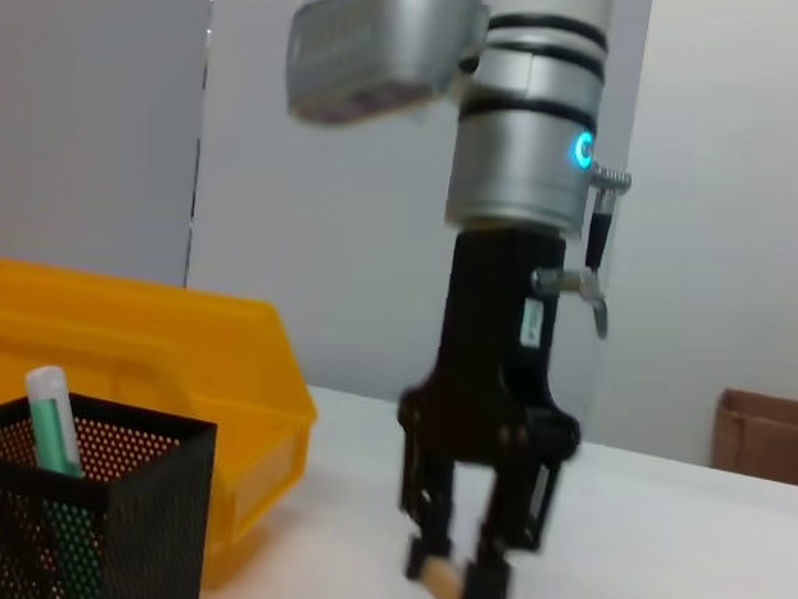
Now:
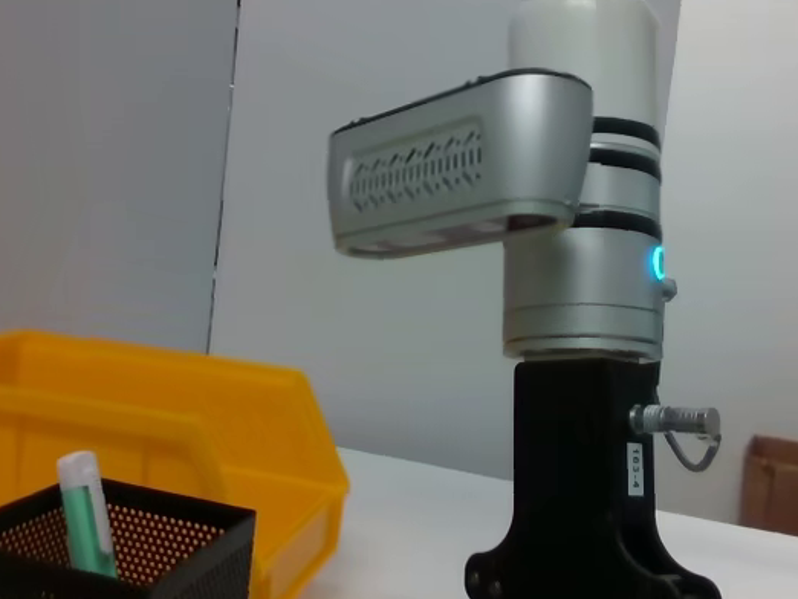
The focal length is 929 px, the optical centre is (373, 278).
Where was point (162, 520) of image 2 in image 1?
[127, 432]
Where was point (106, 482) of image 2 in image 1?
[73, 396]
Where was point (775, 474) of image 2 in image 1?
[746, 426]
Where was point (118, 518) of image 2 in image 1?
[85, 431]
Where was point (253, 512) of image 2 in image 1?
[213, 425]
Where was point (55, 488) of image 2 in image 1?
[24, 400]
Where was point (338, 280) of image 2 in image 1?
[315, 222]
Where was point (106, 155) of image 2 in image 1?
[82, 89]
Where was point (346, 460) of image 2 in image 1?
[315, 393]
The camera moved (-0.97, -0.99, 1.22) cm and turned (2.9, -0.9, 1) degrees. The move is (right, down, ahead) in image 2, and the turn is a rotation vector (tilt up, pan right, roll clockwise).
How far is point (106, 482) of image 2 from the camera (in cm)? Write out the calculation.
Match in image 1: (73, 396)
Lens distortion: small
Without the rotation = (73, 396) rotated by (-2.9, 0.9, -1) degrees = (89, 449)
Disparity in y = 449 − 482 = -33 px
Pixels from centre = 449 − 278 = 171 px
Depth = (focal length × move down − pixels from centre × move ahead) ÷ disparity = (929 × (-0.99) − 171 × 1.22) ÷ (-33) = (-919.71 − 208.62) ÷ (-33) = -1128.33 ÷ (-33) = 34.2 cm
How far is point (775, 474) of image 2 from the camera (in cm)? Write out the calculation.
Match in image 1: (746, 426)
Lens distortion: small
Without the rotation = (746, 426) rotated by (-2.9, 0.9, -1) degrees = (770, 469)
Disparity in x = 770 − 775 = -5 px, too small to triangulate
Estimated depth ≈ 244.5 cm
